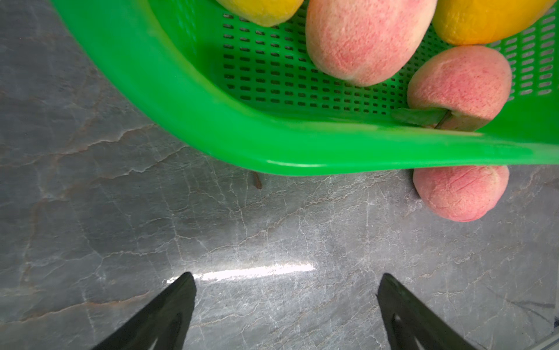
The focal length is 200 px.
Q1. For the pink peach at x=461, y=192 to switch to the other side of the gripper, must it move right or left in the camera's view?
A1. left

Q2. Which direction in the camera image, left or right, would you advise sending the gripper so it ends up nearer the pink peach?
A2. right

